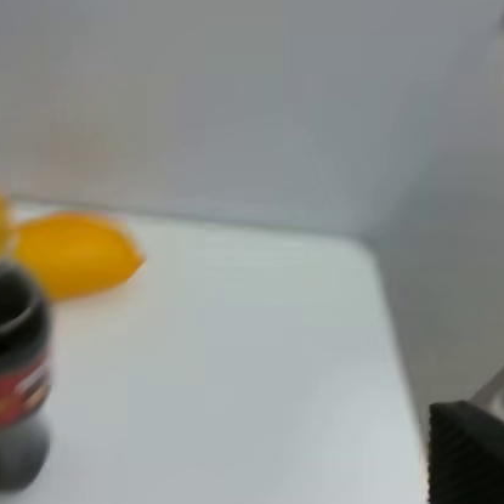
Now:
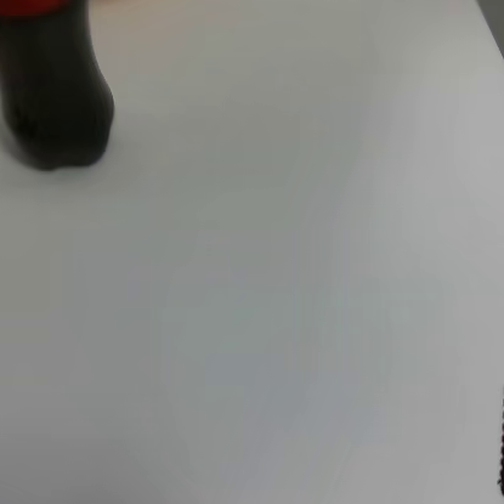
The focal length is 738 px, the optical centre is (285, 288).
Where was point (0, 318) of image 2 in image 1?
out of view
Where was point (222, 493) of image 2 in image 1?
out of view
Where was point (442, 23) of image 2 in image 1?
[375, 353]
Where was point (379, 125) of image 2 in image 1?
[295, 467]
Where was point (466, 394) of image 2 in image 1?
out of view
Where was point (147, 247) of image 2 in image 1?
out of view
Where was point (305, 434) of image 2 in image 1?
out of view
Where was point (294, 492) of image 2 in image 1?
out of view
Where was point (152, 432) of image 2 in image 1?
out of view
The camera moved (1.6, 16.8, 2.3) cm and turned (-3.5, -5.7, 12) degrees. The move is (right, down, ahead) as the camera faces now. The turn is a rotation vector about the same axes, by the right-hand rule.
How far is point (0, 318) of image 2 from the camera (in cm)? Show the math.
Same point in image 1: out of view, so can't triangulate
Estimated depth ≈ 34.6 cm
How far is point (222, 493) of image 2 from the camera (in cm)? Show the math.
Same point in image 1: out of view, so can't triangulate
Estimated depth ≈ 30.3 cm
